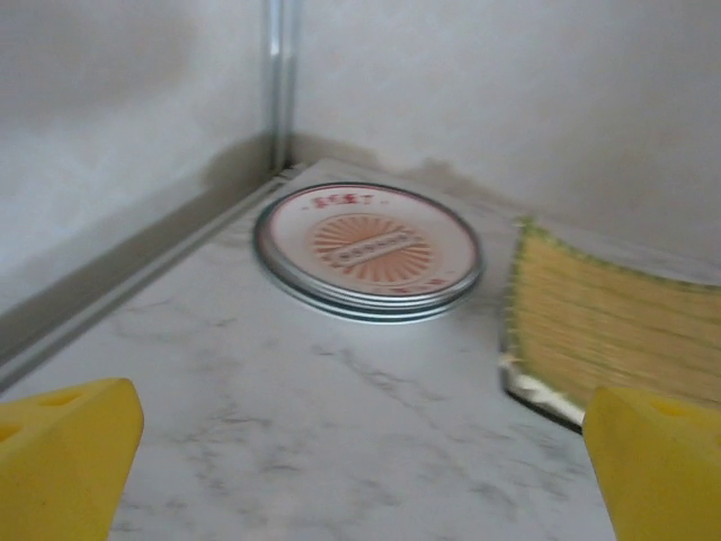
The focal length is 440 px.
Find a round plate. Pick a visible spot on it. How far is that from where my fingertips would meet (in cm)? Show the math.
Where the fingertips would meet: pixel (363, 406), depth ≈ 9.5 cm
Round plate: pixel (368, 242), depth ≈ 38.0 cm
Forward = object depth − fingertip depth = 38.0 − 9.5 = 28.5 cm
Right of the fingertips ≈ 0.8 cm
Down from the fingertips ≈ -5.2 cm
Straight-line distance = √(forward² + right² + down²) = √(28.5² + 0.8² + (-5.2)²) = 29.0 cm
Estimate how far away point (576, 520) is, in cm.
23.5
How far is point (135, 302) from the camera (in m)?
0.33
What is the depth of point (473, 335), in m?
0.34
